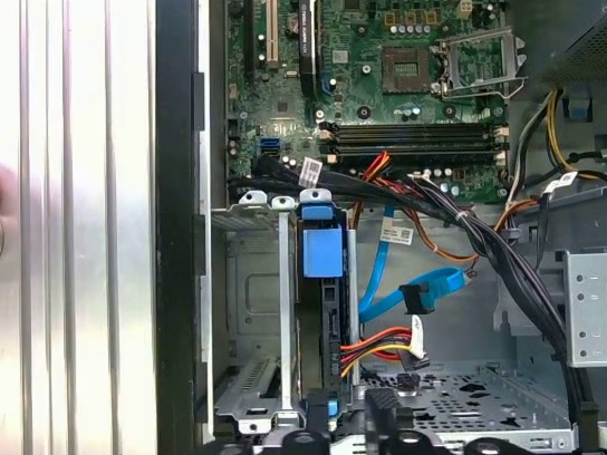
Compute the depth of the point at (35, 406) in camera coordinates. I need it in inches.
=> 15.7 inches.
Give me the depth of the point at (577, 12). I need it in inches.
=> 11.4 inches.
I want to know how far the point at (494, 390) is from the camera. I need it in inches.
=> 12.8 inches.
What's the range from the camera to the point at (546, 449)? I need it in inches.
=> 8.6 inches.
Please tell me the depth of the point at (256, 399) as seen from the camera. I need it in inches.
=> 10.5 inches.
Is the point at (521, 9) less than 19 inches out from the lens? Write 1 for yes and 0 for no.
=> 1
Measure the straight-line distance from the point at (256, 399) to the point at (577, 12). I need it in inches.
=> 12.9 inches.
